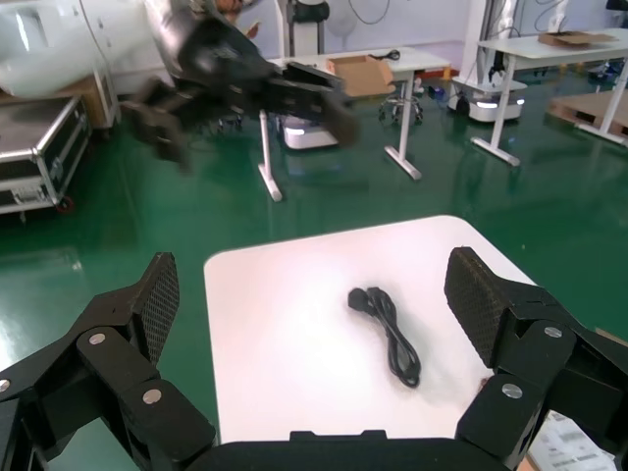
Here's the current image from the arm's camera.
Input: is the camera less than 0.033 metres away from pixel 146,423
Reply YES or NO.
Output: NO
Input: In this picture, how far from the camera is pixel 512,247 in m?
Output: 1.95 metres
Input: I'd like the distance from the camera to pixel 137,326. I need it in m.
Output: 0.11 metres
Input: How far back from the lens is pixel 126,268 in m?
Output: 1.83 metres
